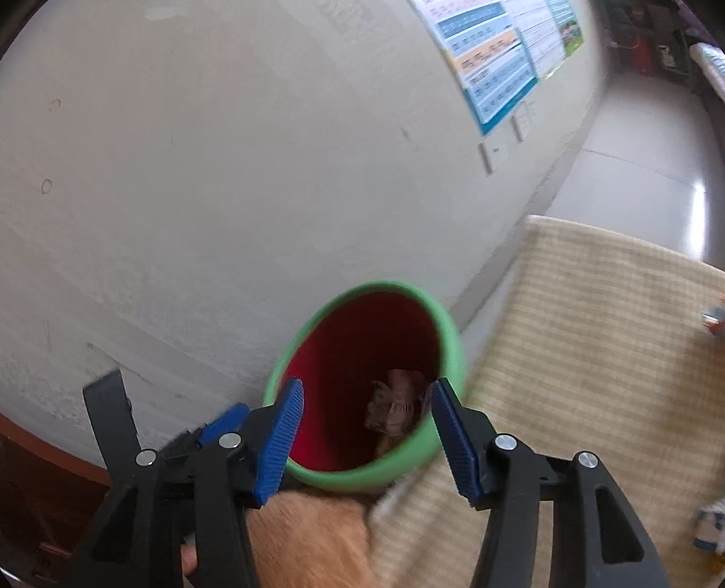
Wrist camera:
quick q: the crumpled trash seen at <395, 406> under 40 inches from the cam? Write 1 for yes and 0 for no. 1
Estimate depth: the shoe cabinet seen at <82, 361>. no shoe cabinet in view
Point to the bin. <451, 338>
